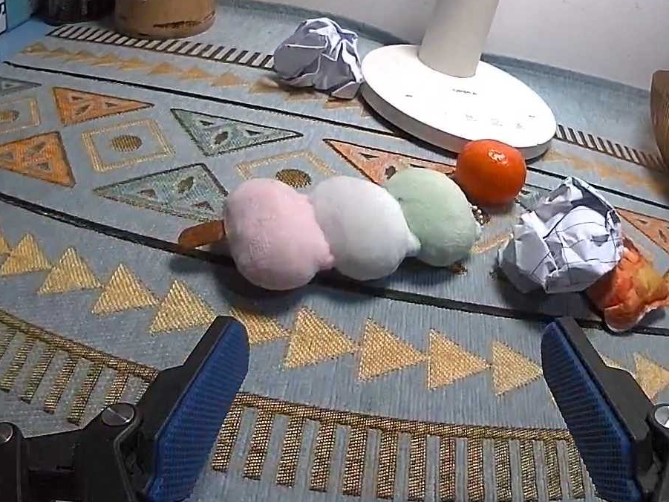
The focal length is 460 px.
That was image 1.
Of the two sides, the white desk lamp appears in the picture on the right.
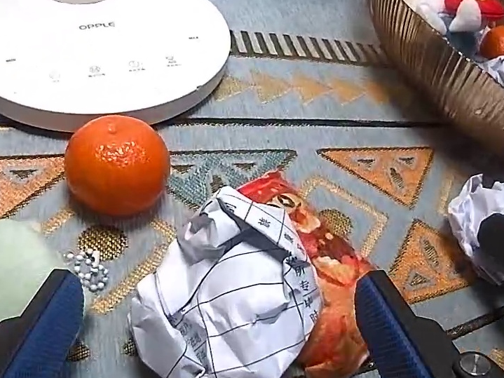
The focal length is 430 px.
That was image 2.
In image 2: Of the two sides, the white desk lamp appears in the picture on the left.
